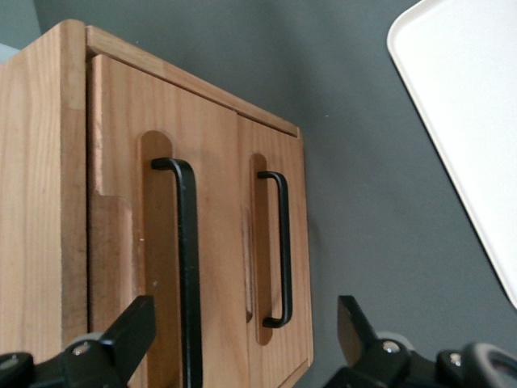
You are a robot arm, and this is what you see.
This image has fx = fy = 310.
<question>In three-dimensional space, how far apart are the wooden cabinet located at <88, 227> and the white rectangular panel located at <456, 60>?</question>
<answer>16.2 inches</answer>
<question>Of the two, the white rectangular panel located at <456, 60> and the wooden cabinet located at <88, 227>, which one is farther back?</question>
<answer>the white rectangular panel</answer>
